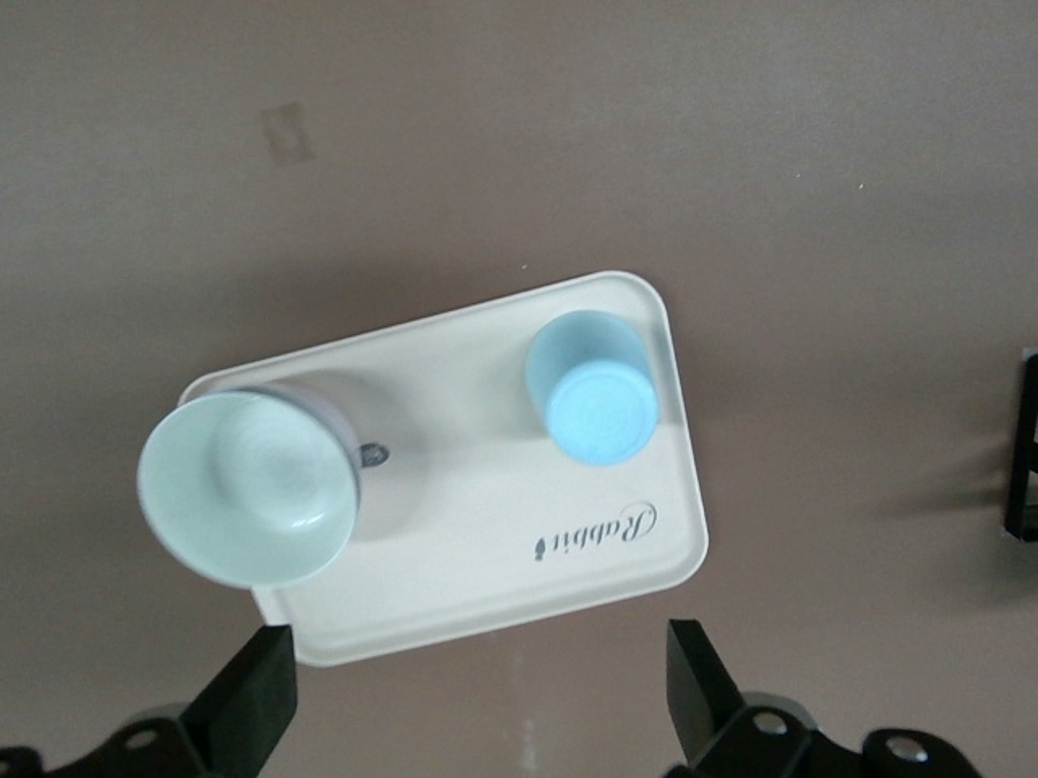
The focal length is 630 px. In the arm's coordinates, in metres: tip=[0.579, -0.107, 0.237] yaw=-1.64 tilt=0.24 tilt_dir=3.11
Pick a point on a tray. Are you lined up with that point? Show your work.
Tray: pixel (471, 571)
Going straight down, the gripper lands at: (502, 373)
Error right in the image: about -0.026 m
Error up in the image: about -0.141 m
Image right, in the arm's axes = (cos(yaw), sin(yaw)) = (cos(-1.64), sin(-1.64)) = (-0.069, -0.998)
Image up, in the arm's axes = (-sin(yaw), cos(yaw)) = (0.998, -0.069)
Move = error right * image right + error up * image up = -0.026 * (-0.069, -0.998) + (-0.141) * (0.998, -0.069) = (-0.139, 0.036) m
Target = tip + move = (0.579, -0.107) + (-0.139, 0.036) = (0.440, -0.071) m
Length of the move = sqrt((-0.139)^2 + 0.036^2) = 0.144 m
Lined up (within 0.02 m)? 0.144 >= 0.02, so no
